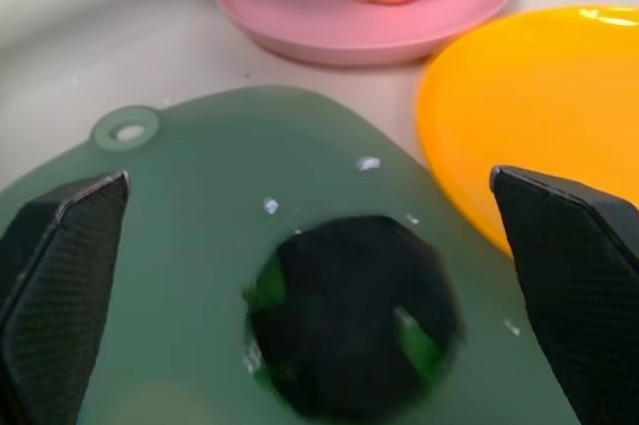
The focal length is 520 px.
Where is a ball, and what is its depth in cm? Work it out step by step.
Position in the image: (357, 322)
Edges: (311, 227), (390, 418)
Span in pixels = √((390 − 311)² + (418 − 227)²) = 207 px
Physical span ≈ 6.0 cm
Depth = focal length × physical span / span in pixels = 520 × 6.0 / 207 = 15.1 cm
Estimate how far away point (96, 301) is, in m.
0.081
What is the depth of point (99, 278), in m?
0.082
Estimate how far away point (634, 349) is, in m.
0.063
